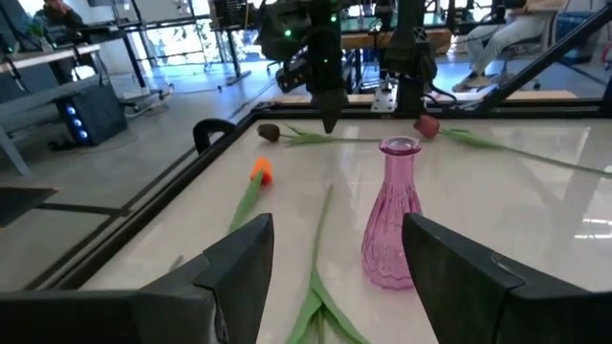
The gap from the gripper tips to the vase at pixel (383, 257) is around 20.9 cm.
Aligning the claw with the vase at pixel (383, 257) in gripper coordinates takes 6.2 cm to the right and 12.2 cm down.
